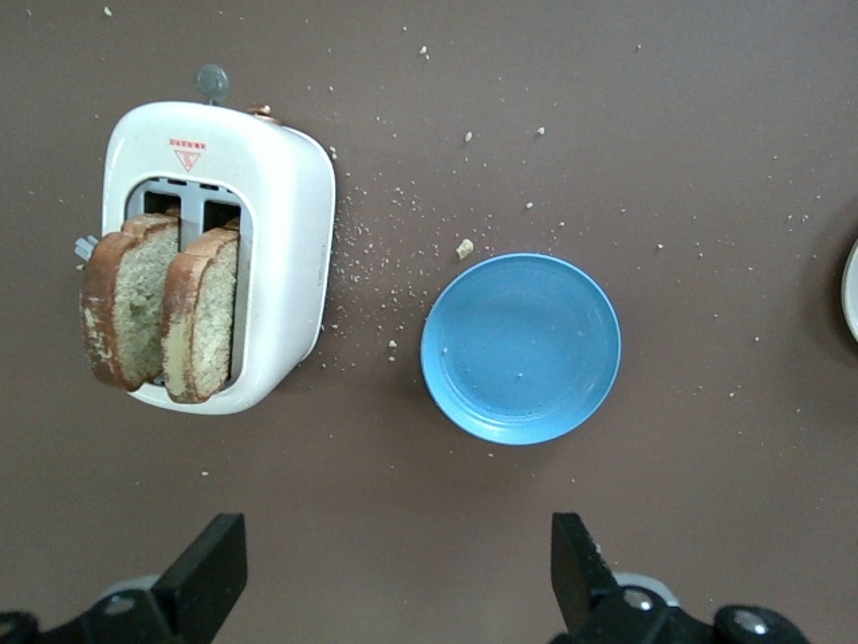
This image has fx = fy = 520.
(1) Should the end effector go left or right so it's aligned with the toasted slice at 126,269?
Solution: Left.
(2) What is the Euclidean distance from the gripper fingertips to the toaster?
Solution: 276 mm.
(3) What depth does the camera see the toasted slice at 126,269 at?
Solution: 305 mm.
